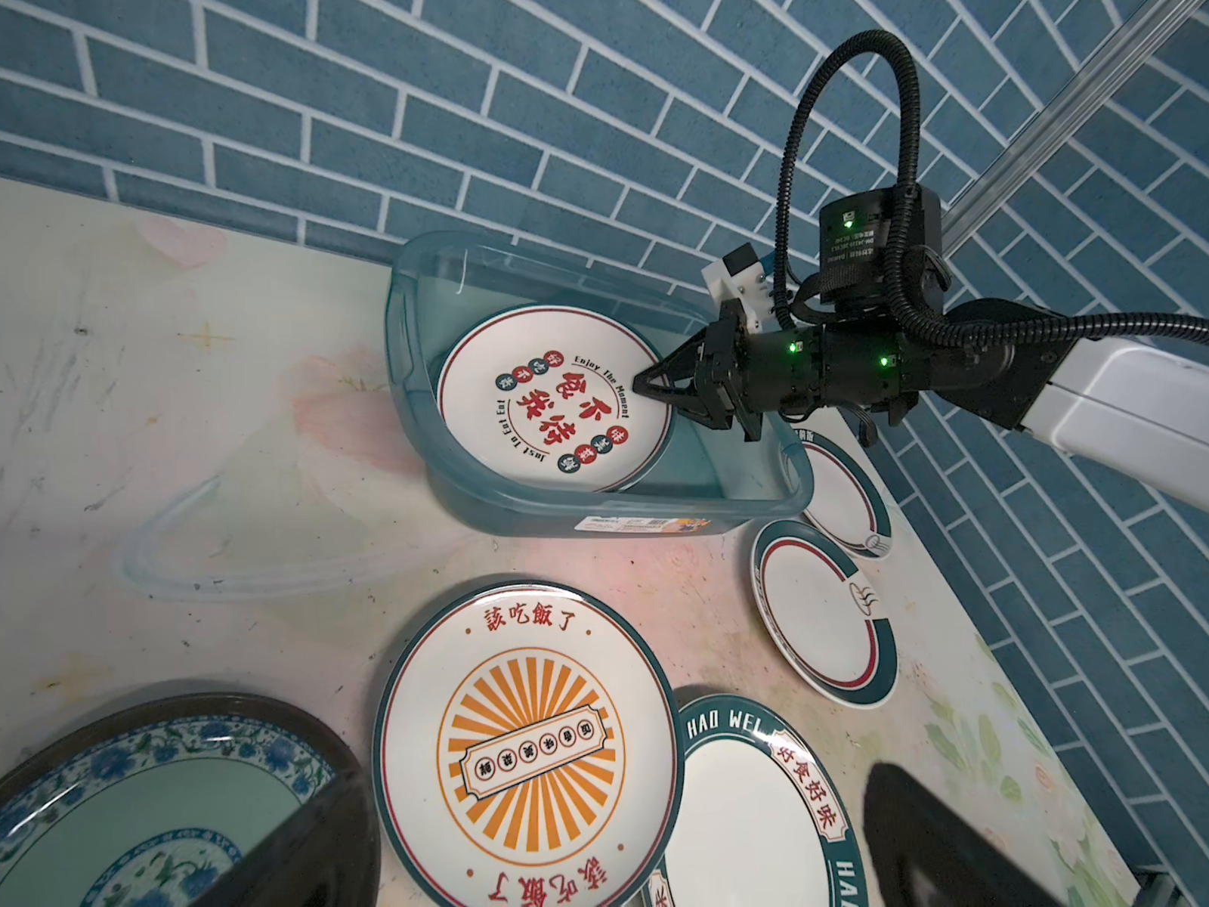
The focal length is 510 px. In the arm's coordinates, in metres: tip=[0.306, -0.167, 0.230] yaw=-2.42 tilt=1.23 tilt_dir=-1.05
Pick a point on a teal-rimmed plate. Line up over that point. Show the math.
Teal-rimmed plate: pixel (762, 845)
Spot straight below the gripper: (399, 878)
Gap right in the image ≈ 0.237 m
Gap up in the image ≈ 0.027 m
Image right, in the arm's axes = (cos(yaw), sin(yaw)) = (cos(-2.42), sin(-2.42)) = (-0.751, -0.661)
Image up, in the arm's axes = (-sin(yaw), cos(yaw)) = (0.661, -0.751)
Move = gap right × image right + gap up × image up = 0.237 × (-0.751, -0.661) + 0.027 × (0.661, -0.751) = (-0.160, -0.177) m
Goal = tip + move = (0.306, -0.167) + (-0.160, -0.177) = (0.146, -0.344) m
Length of the move = √((-0.160)² + (-0.177)²) = 0.239 m
Lined up before the move (within 0.02 m)? 0.239 ≥ 0.02, so no
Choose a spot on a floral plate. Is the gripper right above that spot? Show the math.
Floral plate: pixel (117, 823)
Spot straight below the gripper: (399, 878)
Gap right in the image ≈ -0.116 m
Gap up in the image ≈ 0.013 m
Image right, in the arm's axes = (cos(yaw), sin(yaw)) = (cos(-2.42), sin(-2.42)) = (-0.751, -0.661)
Image up, in the arm's axes = (-sin(yaw), cos(yaw)) = (0.661, -0.751)
Move = gap right × image right + gap up × image up = -0.116 × (-0.751, -0.661) + 0.013 × (0.661, -0.751) = (0.096, 0.067) m
Goal = tip + move = (0.306, -0.167) + (0.096, 0.067) = (0.402, -0.100) m
Length of the move = √(0.096² + 0.067²) = 0.117 m
Lined up (within 0.02 m)? 0.117 ≥ 0.02, so no
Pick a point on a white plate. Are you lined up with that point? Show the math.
White plate: pixel (525, 744)
Spot straight below the gripper: (399, 878)
Gap right in the image ≈ 0.058 m
Gap up in the image ≈ 0.064 m
Image right, in the arm's axes = (cos(yaw), sin(yaw)) = (cos(-2.42), sin(-2.42)) = (-0.751, -0.661)
Image up, in the arm's axes = (-sin(yaw), cos(yaw)) = (0.661, -0.751)
Move = gap right × image right + gap up × image up = 0.058 × (-0.751, -0.661) + 0.064 × (0.661, -0.751) = (-0.001, -0.086) m
Goal = tip + move = (0.306, -0.167) + (-0.001, -0.086) = (0.305, -0.253) m
Length of the move = √((-0.001)² + (-0.086)²) = 0.086 m
Lined up (within 0.02 m)? 0.086 ≥ 0.02, so no
